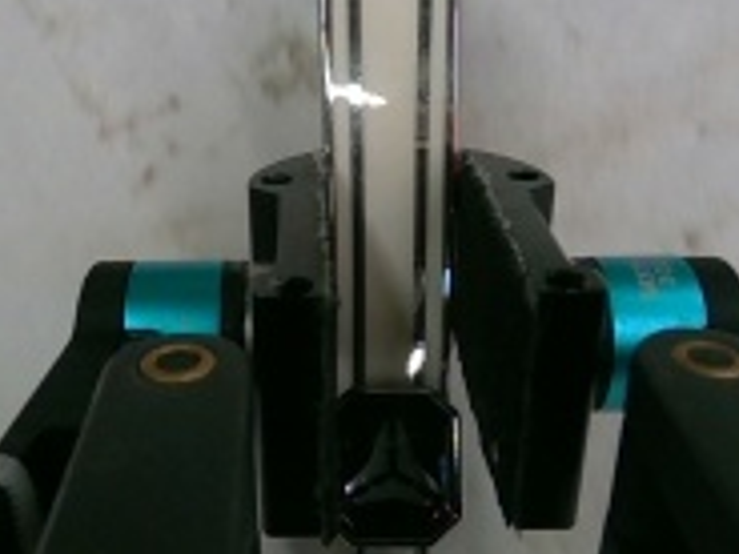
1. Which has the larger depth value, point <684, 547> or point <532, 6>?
Point <532, 6>
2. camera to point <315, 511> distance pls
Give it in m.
0.087 metres
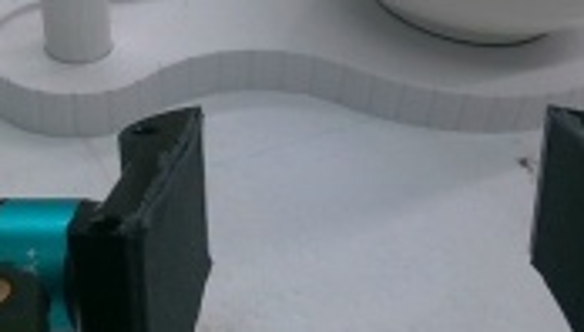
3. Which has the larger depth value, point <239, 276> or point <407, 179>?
Point <407, 179>
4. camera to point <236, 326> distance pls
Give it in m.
0.174 metres
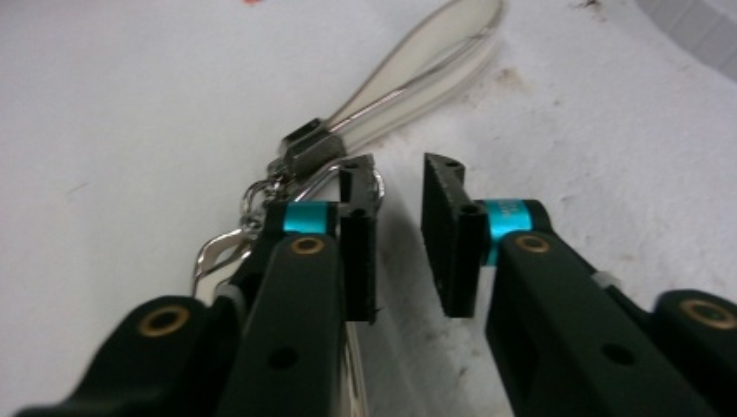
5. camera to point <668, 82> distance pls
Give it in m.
0.126 metres
